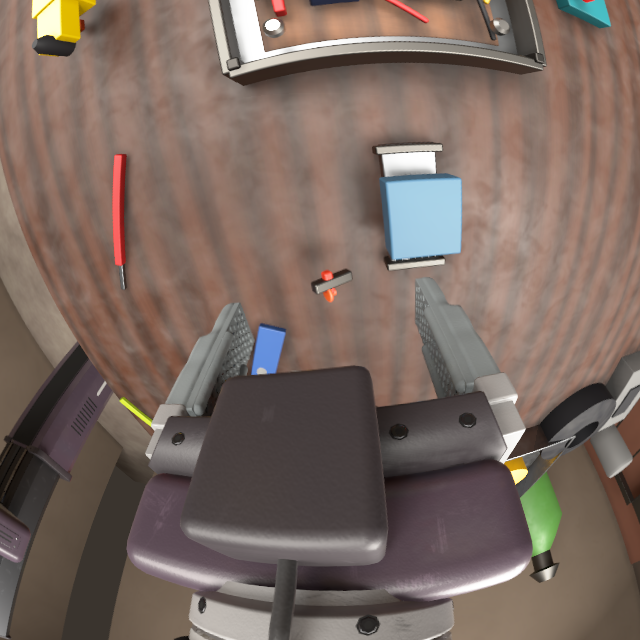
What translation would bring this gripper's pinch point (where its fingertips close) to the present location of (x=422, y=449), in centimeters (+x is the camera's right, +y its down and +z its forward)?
(1.8, 3.4, -9.9)

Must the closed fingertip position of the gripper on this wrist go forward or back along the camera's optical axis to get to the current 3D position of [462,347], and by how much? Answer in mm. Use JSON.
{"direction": "back", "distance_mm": 62}

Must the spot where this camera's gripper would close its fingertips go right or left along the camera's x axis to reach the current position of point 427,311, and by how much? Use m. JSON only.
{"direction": "right", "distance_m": 0.042}

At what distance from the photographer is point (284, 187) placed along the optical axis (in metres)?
0.247

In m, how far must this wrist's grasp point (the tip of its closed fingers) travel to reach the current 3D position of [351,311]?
0.168

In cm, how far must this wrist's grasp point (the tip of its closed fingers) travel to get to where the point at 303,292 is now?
15.7

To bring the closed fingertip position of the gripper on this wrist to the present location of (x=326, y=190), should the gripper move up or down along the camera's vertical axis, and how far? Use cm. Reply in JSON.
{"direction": "up", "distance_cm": 11.4}

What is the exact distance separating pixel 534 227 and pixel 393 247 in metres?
0.191

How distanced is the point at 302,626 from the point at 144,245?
34.5 cm

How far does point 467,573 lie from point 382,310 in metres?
0.297

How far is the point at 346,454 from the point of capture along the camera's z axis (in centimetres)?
4.0

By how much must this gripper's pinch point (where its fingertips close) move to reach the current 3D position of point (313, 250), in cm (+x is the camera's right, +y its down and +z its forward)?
(-1.2, -6.5, 12.5)

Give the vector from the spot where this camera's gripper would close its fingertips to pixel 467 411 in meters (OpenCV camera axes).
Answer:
(0.032, 0.028, -0.094)

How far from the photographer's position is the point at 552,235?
254 millimetres

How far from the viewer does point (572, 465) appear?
4.047ft

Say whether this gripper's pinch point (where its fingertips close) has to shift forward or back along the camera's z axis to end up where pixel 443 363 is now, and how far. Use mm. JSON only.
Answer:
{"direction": "back", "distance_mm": 49}

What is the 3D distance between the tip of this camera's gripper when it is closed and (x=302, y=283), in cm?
15.2

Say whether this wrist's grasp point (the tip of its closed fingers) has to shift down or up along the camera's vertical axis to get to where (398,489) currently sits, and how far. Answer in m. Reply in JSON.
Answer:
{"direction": "down", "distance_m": 0.040}

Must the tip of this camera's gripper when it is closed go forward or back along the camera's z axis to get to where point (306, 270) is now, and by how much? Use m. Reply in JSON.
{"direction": "forward", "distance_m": 0.138}

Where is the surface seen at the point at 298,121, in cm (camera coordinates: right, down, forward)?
(-1.9, -17.3, 21.1)
